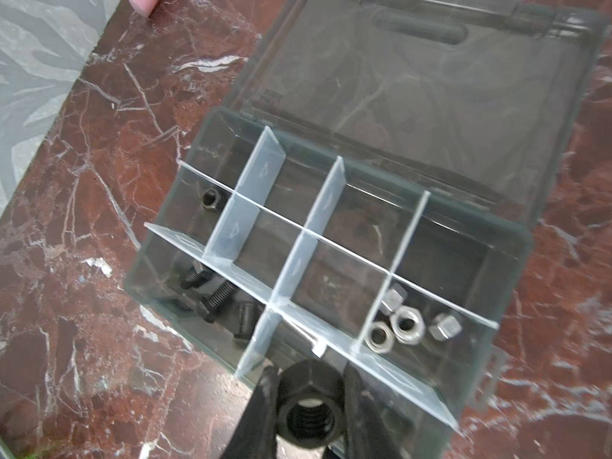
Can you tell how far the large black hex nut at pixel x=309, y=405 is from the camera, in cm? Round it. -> About 9 cm.
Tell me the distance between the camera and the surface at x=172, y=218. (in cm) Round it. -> About 27 cm.
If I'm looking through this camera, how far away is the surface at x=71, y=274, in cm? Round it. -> About 34 cm.
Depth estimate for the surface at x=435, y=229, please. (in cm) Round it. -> About 24 cm.
